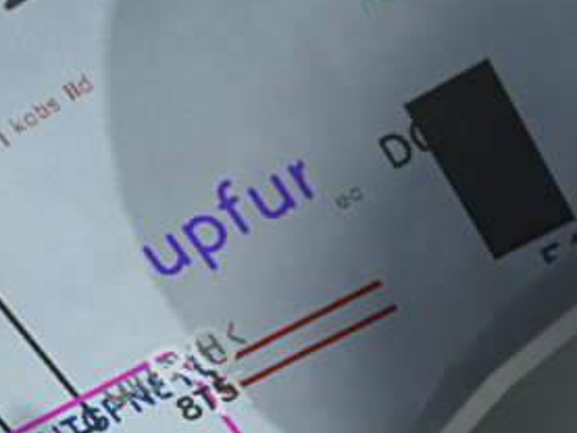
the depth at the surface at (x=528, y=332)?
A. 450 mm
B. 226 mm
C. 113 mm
C
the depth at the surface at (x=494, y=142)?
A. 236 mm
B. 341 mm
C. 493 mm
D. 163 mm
D
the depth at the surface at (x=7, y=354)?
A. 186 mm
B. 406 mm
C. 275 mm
A
